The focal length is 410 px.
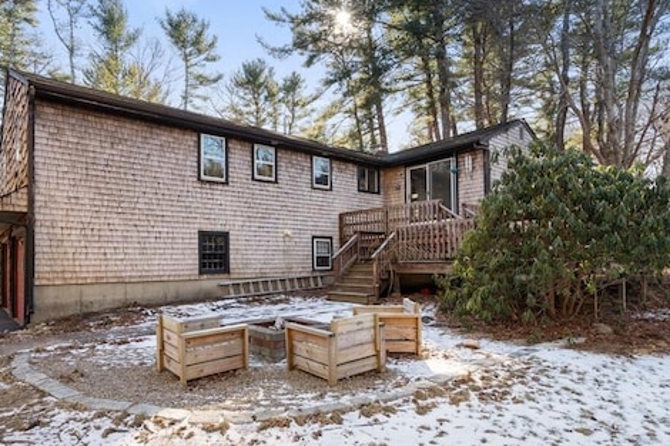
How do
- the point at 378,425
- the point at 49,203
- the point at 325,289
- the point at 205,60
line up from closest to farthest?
the point at 378,425
the point at 49,203
the point at 325,289
the point at 205,60

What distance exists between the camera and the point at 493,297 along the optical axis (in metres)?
6.68

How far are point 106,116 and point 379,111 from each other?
1686cm

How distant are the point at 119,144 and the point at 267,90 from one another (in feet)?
55.9

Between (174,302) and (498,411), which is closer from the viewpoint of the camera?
(498,411)

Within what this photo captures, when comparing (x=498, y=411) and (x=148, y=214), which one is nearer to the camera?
(x=498, y=411)

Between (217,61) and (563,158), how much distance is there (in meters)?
22.4

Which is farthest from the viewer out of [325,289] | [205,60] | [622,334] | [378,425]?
[205,60]

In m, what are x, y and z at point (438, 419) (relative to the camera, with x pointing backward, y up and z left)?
(-3.42, -1.61, -0.83)

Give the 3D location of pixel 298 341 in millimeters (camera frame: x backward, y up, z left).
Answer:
(-4493, -1303, 414)

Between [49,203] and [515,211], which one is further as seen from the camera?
[49,203]

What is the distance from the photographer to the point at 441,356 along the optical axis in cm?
528

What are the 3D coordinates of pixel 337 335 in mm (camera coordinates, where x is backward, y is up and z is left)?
(-4138, -1132, -7)

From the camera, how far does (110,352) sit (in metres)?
5.48

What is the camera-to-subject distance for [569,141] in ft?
77.5

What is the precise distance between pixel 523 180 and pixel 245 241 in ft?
23.9

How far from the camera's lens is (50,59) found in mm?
7465

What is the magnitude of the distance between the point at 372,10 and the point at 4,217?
56.7 ft

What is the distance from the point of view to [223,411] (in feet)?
11.1

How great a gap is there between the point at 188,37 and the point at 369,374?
24453mm

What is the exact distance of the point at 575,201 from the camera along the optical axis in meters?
6.56

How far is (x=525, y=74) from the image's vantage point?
19110 mm

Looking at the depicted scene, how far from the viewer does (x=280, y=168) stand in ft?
40.8
